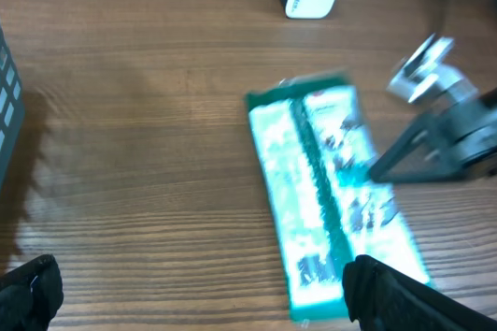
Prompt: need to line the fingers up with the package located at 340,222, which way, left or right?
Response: right

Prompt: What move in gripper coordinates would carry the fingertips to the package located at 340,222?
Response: 0.142 m right, 0.124 m down, 0.190 m forward

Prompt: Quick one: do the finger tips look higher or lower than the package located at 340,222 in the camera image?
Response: lower

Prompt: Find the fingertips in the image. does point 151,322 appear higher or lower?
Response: lower

